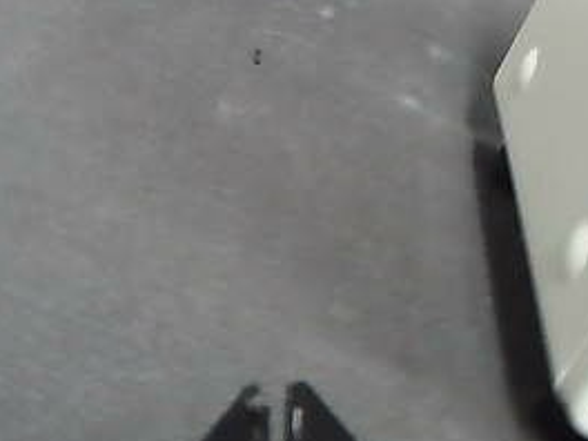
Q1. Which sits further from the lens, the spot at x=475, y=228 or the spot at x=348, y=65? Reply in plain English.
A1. The spot at x=348, y=65 is deeper.

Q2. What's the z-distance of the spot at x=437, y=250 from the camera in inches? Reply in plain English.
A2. Somewhere near 15.2 inches.

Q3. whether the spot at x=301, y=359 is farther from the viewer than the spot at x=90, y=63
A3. no

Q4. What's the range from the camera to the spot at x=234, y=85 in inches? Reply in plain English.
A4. Its depth is about 17.0 inches.

